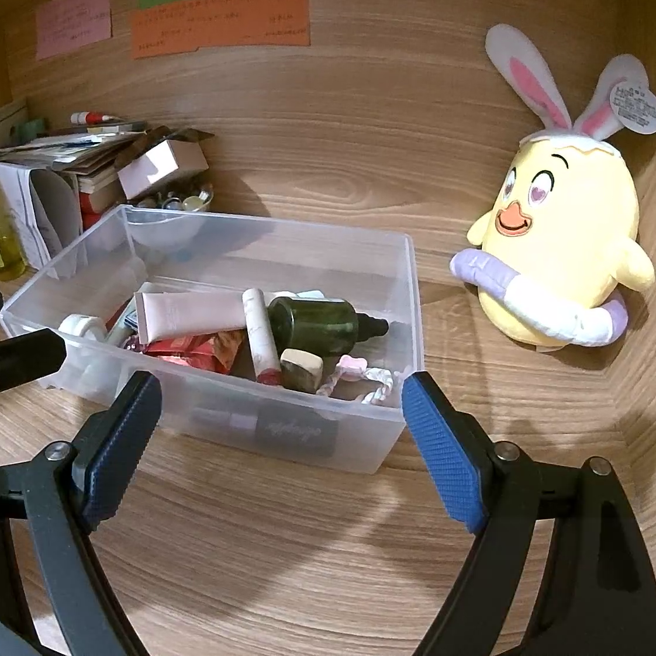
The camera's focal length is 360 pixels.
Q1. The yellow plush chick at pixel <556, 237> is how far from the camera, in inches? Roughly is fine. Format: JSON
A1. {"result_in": 8}

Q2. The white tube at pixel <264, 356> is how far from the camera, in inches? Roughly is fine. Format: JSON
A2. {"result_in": 8}

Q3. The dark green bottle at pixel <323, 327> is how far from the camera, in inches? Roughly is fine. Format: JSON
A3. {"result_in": 9}

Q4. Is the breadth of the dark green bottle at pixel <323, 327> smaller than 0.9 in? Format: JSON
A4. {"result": false}

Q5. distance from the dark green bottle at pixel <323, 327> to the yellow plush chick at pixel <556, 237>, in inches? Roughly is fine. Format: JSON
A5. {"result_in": 7}

